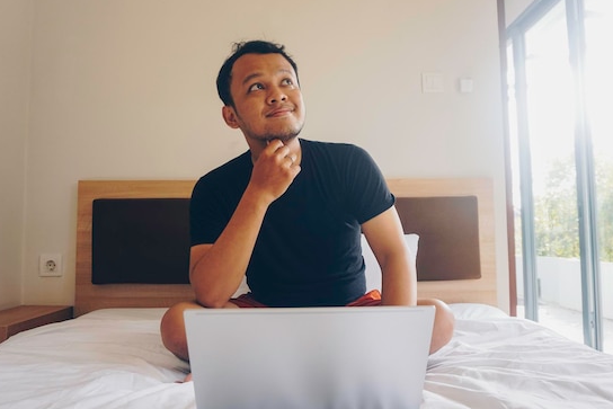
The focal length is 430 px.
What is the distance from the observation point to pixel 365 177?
128 cm

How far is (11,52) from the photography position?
6.79 ft

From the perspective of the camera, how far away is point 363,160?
1329mm

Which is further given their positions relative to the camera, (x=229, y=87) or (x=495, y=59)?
(x=495, y=59)

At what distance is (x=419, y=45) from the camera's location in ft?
7.20

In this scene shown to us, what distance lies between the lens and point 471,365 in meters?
0.99

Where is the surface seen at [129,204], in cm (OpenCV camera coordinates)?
(-83, 0, 205)

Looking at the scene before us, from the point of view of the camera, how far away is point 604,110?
2.53 meters

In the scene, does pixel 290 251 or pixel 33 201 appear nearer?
pixel 290 251

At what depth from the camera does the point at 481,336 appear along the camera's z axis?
129cm

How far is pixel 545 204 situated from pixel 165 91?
2801 millimetres

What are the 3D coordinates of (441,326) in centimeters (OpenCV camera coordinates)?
(32, 29, 102)

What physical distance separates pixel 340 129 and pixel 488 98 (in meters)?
0.77

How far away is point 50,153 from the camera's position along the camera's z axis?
7.08 feet

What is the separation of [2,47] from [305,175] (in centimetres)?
168

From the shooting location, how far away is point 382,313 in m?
0.59

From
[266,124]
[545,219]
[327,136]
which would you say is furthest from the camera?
[545,219]

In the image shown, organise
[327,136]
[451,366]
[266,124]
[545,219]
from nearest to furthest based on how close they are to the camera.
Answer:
1. [451,366]
2. [266,124]
3. [327,136]
4. [545,219]

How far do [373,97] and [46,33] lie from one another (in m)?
1.67

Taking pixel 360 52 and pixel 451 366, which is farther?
pixel 360 52

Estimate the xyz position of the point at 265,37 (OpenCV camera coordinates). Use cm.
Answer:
(-21, -84, 219)

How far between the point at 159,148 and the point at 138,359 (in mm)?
1307

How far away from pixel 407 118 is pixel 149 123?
4.23ft
